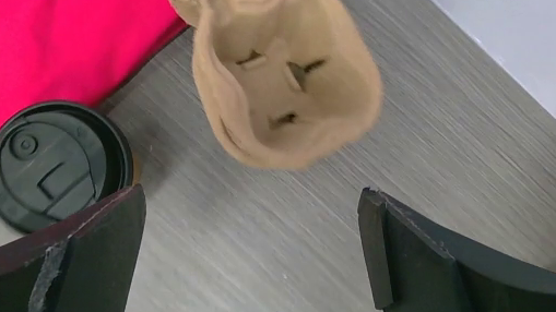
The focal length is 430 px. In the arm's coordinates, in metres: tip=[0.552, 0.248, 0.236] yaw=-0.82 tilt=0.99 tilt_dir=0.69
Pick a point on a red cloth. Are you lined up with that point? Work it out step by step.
Red cloth: pixel (38, 4)
Spot straight below the gripper: (234, 198)
Offset right in the image ≈ -0.157 m
Offset up in the image ≈ 0.149 m
Image right, in the arm's axes = (cos(yaw), sin(yaw)) = (cos(-0.82), sin(-0.82)) = (0.682, -0.731)
Image up, in the arm's axes = (-sin(yaw), cos(yaw)) = (0.731, 0.682)
Move = offset right × image right + offset up × image up = -0.157 × (0.682, -0.731) + 0.149 × (0.731, 0.682) = (0.002, 0.216) m
New position = tip + move = (0.552, 0.248) + (0.002, 0.216) = (0.554, 0.464) m
Distance to move = √(0.002² + 0.216²) = 0.216 m
Lined up (within 0.02 m)? 0.216 ≥ 0.02, so no
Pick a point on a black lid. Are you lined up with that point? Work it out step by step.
Black lid: pixel (58, 157)
Spot straight below the gripper: (234, 198)
Offset right in the image ≈ -0.107 m
Offset up in the image ≈ 0.023 m
Image right, in the arm's axes = (cos(yaw), sin(yaw)) = (cos(-0.82), sin(-0.82)) = (0.682, -0.731)
Image up, in the arm's axes = (-sin(yaw), cos(yaw)) = (0.731, 0.682)
Move = offset right × image right + offset up × image up = -0.107 × (0.682, -0.731) + 0.023 × (0.731, 0.682) = (-0.056, 0.094) m
New position = tip + move = (0.552, 0.248) + (-0.056, 0.094) = (0.496, 0.342) m
Distance to move = √((-0.056)² + 0.094²) = 0.109 m
Lined up (within 0.02 m)? 0.109 ≥ 0.02, so no
